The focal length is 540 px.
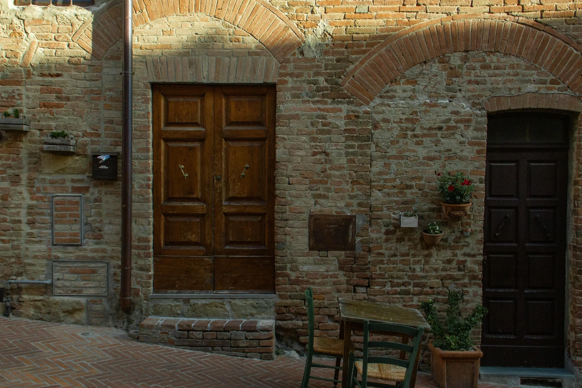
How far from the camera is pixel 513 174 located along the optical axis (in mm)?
6378

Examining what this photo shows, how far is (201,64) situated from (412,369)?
3.96 m

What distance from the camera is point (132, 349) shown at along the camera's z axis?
567 centimetres

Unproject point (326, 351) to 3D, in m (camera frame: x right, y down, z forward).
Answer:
(0.32, 1.43, 4.88)

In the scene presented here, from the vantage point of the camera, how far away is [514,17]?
605 centimetres

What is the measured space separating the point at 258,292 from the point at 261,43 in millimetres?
2855

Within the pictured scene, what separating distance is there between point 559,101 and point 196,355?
486 centimetres

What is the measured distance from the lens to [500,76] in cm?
609

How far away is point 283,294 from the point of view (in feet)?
20.2

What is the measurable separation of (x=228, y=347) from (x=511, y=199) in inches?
145

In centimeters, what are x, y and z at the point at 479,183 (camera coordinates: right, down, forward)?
(214, -12, 612)

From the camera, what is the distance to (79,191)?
6300 millimetres

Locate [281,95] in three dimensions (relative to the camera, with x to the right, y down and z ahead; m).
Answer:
(-0.10, -1.11, 6.14)

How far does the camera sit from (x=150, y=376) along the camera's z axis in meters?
5.00

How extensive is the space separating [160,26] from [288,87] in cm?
161

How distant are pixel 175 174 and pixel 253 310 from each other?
5.99ft

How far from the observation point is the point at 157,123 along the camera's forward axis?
630 centimetres

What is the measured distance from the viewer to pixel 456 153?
6.12 metres
